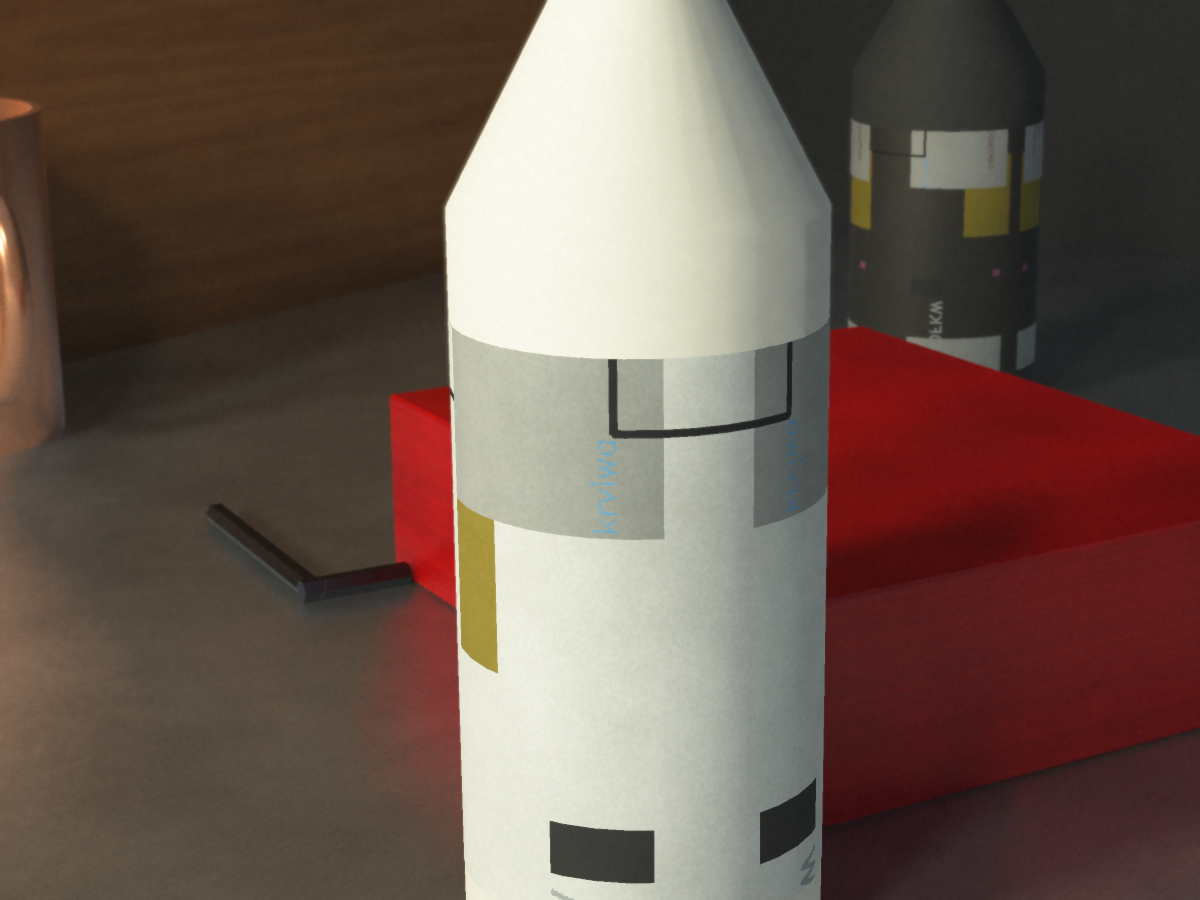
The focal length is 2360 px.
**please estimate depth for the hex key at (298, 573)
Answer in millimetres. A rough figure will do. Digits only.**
638

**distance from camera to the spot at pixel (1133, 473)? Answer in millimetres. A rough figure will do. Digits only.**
562

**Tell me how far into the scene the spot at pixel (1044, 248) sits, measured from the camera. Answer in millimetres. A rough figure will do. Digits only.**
1088

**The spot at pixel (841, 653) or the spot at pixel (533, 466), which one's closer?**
spot at pixel (533, 466)

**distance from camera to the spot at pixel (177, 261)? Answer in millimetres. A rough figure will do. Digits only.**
944

